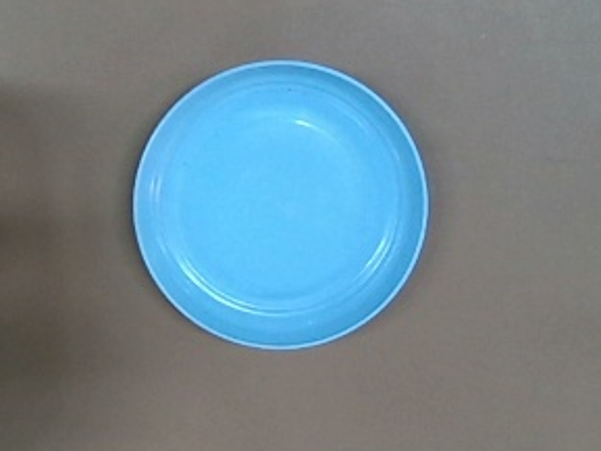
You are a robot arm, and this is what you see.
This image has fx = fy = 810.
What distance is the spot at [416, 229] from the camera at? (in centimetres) 56.3 centimetres.
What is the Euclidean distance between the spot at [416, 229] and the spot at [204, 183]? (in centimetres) 14.8 centimetres.
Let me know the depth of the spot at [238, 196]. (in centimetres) 56.0 centimetres.
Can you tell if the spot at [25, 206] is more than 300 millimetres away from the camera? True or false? True.
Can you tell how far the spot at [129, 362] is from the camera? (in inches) 23.1 inches.
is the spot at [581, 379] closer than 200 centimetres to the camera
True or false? True.
